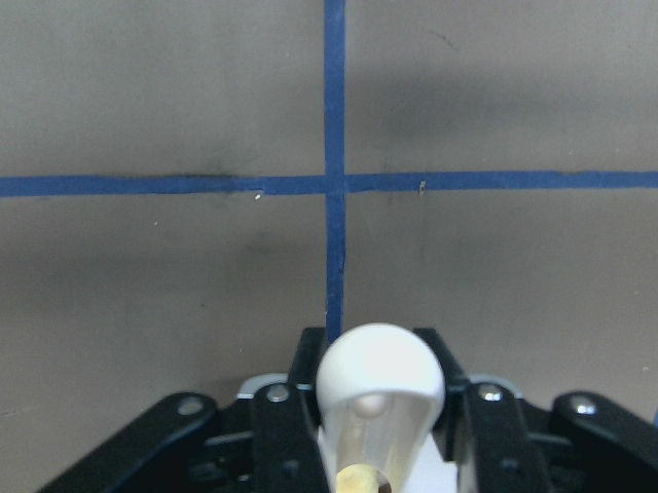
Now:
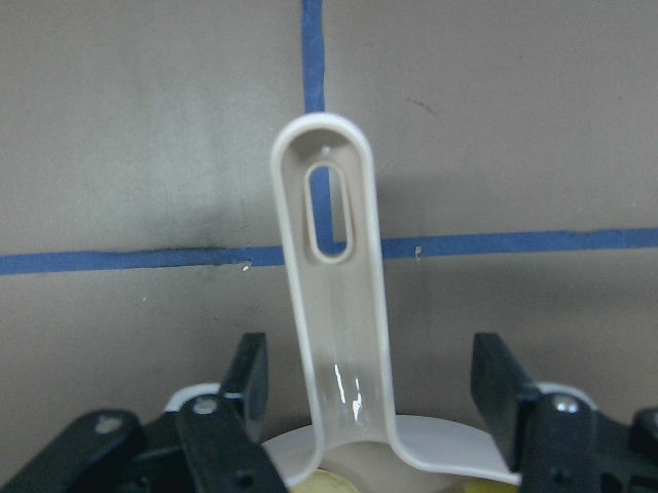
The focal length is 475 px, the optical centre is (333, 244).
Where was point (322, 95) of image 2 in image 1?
[343, 20]
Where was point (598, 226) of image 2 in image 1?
[583, 168]
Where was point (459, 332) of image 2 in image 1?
[448, 256]
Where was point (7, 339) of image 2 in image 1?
[14, 260]
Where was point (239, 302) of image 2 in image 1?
[250, 228]
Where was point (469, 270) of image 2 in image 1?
[465, 204]
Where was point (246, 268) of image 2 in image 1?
[258, 197]
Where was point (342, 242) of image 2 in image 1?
[353, 175]
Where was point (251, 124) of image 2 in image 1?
[265, 47]
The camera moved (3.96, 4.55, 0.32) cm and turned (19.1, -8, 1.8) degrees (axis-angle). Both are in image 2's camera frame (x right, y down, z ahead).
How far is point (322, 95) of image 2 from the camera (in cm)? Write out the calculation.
Same point in image 1: (343, 20)
Lens distortion: small
Without the rotation = (343, 20) rotated by (-19.1, 8, -1.8) degrees = (402, 190)
Shift in y = 190 - 95 = 95 px
Pixels from centre = 190 - 244 = -54 px
Depth = (focal length × move down - pixels from centre × move ahead) / shift = (475 × 4.55 - (-54) × 0.32) / 95 = (2161.25 - (-17.28)) / 95 = 2178.53 / 95 = 22.9 cm
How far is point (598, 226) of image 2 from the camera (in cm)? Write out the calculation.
Same point in image 1: (583, 168)
Lens distortion: small
Without the rotation = (583, 168) rotated by (-19.1, 8, -1.8) degrees = (675, 319)
Shift in y = 319 - 226 = 93 px
Pixels from centre = 319 - 244 = 75 px
Depth = (focal length × move down - pixels from centre × move ahead) / shift = (475 × 4.55 - 75 × 0.32) / 93 = (2161.25 - 24) / 93 = 2137.25 / 93 = 23.0 cm
